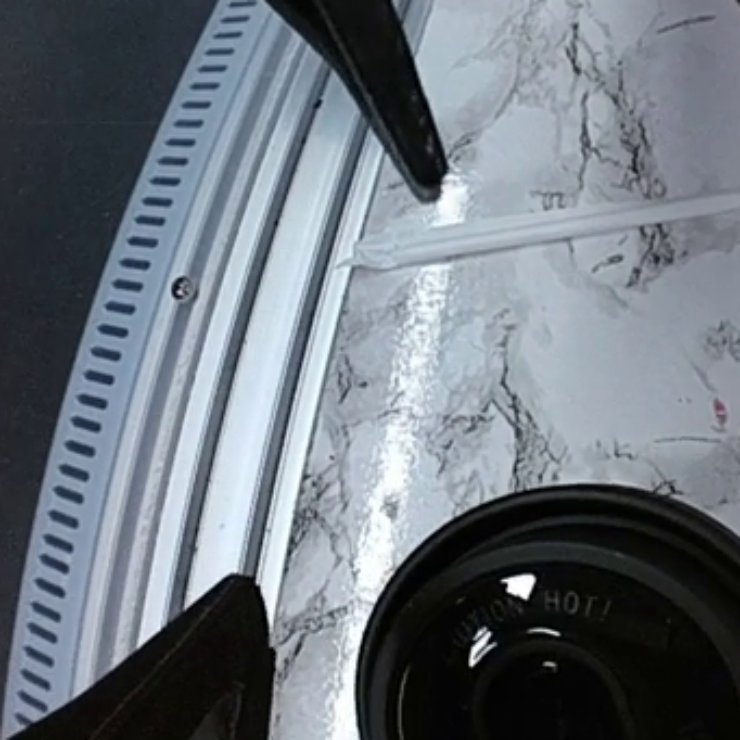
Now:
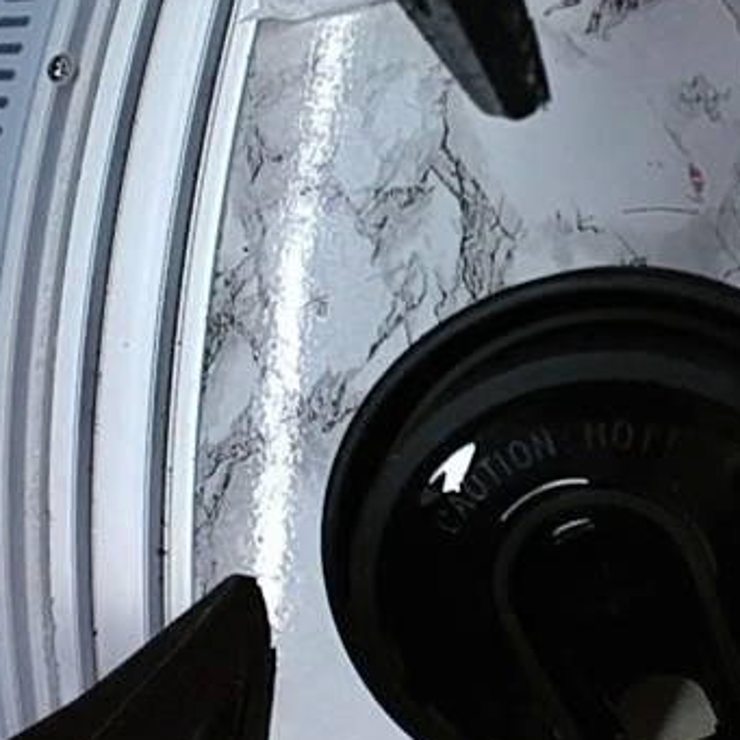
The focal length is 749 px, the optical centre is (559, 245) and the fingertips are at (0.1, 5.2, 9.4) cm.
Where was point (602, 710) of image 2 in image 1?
out of view
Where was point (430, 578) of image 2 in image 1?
[424, 699]
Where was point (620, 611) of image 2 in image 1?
[561, 738]
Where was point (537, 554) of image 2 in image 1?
[506, 682]
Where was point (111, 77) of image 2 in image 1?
[226, 301]
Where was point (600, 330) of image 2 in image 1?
[575, 528]
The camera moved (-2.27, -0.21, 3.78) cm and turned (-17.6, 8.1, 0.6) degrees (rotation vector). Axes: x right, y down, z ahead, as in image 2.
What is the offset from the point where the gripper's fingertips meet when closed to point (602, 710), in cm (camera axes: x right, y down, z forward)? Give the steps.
Match in image 1: out of view, so can't triangulate
Depth ≈ 8.8 cm
Right of the camera ≈ 0.6 cm
Down from the camera ≈ 6.3 cm
Offset = (right, down, depth) - fingertips = (0.6, 6.3, 8.8) - (0.1, 5.2, 9.4) = (0.5, 1.1, -0.6) cm
Between the fingers? yes
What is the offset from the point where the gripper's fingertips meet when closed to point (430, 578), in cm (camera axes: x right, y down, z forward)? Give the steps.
Match in image 1: (424, 699)
Lens distortion: too large to triangulate
Depth ≈ 9.0 cm
Right of the camera ≈ -1.7 cm
Down from the camera ≈ 4.3 cm
Offset = (right, down, depth) - fingertips = (-1.7, 4.3, 9.0) - (0.1, 5.2, 9.4) = (-1.8, -0.9, -0.4) cm
Between the fingers? yes
